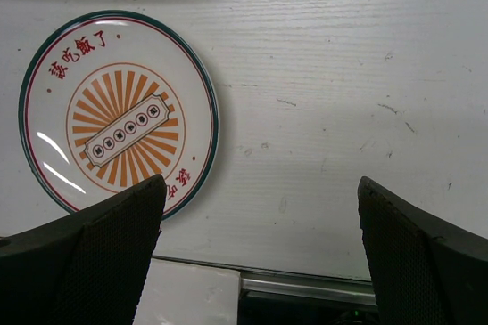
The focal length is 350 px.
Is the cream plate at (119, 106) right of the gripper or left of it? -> left
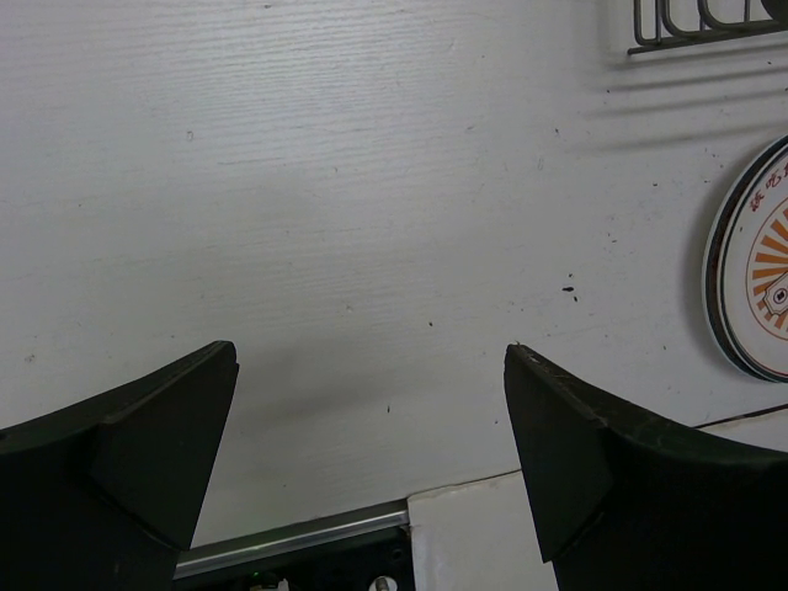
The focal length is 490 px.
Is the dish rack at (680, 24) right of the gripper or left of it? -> right
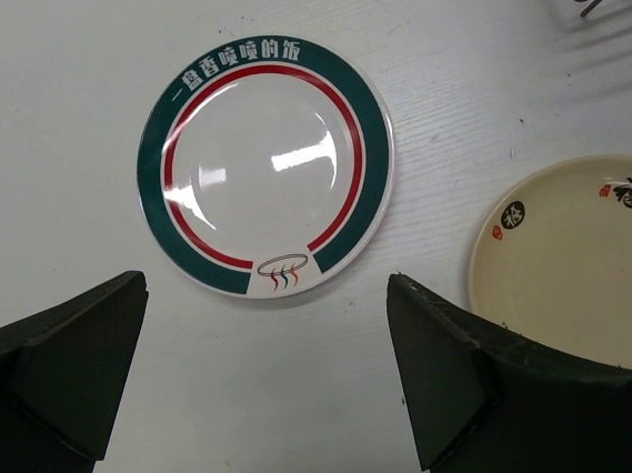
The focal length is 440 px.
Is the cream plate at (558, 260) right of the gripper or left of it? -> right
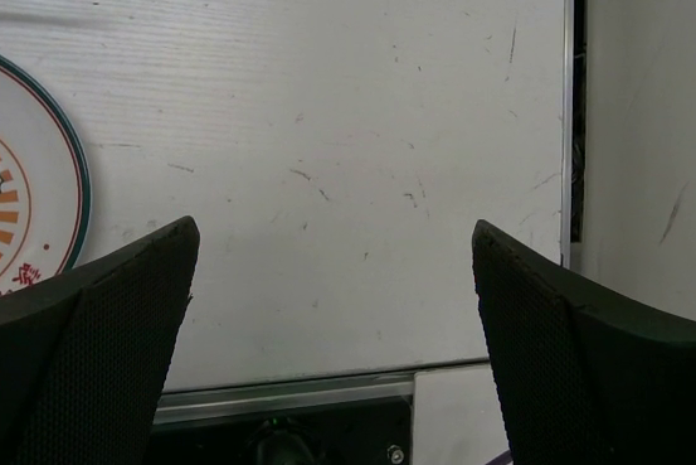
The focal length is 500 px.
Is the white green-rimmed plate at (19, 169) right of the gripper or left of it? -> left
